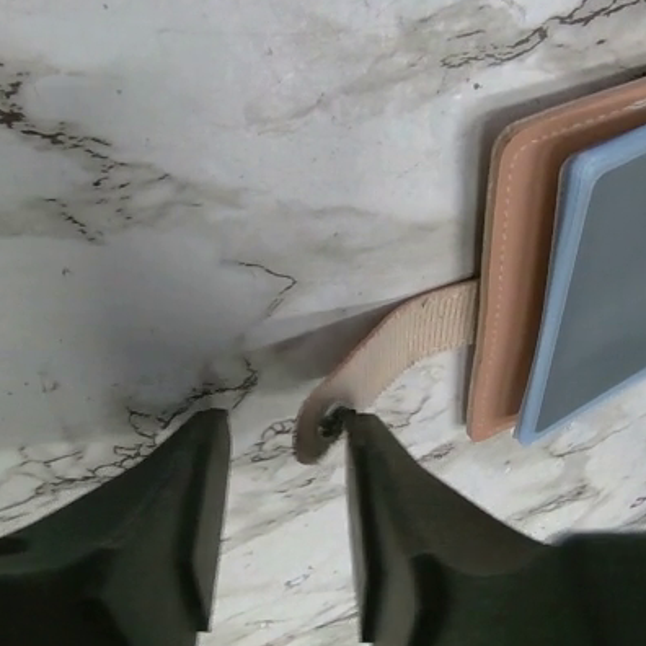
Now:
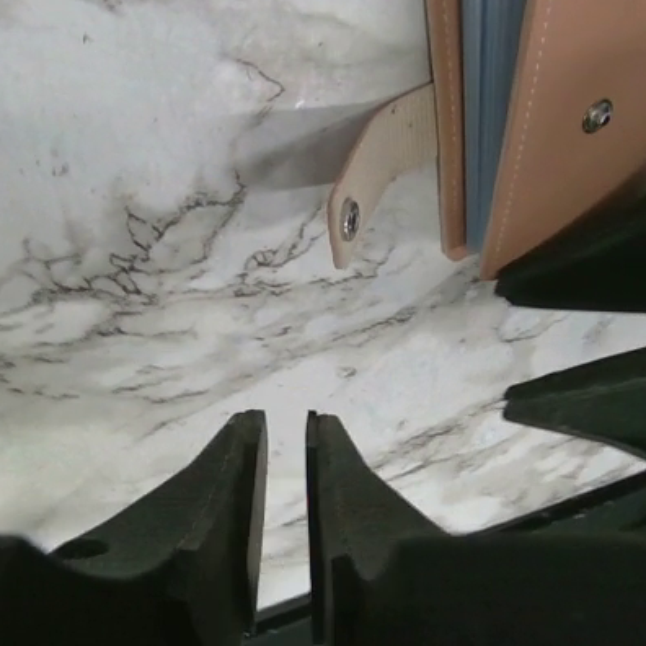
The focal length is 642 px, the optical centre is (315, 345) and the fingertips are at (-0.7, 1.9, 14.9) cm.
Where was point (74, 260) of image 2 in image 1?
[75, 456]
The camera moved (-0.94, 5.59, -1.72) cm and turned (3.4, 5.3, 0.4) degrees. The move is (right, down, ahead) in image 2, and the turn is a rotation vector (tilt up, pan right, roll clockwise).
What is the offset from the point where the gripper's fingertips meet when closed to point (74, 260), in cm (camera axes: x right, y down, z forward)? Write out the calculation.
In image 1: (75, 456)
Lens distortion: small
Corrected for the turn = (75, 456) rotated by (-3.4, -5.3, -0.4) degrees = (2, 503)
Shift in y = 503 - 260 = 243 px
Pixels from centre = 503 - 345 = 158 px
Depth = (focal length * move down - pixels from centre * move ahead) / shift = (642 * 5.59 - 158 * (-1.72)) / 243 = (3588.78 - (-271.76)) / 243 = 3860.54 / 243 = 15.9 cm
Right of the camera = (x - centre x) * depth / focal length = (74 - 315) * 15.9 / 642 = -6.0 cm
Down from the camera = (y - centre y) * depth / focal length = (260 - 345) * 15.9 / 642 = -2.1 cm
From the fingertips = (right, down, depth) - fingertips = (-6.0, -2.1, 15.9) - (-0.7, 1.9, 14.9) = (-5.3, -4.0, 1.0) cm
Between the fingers? no
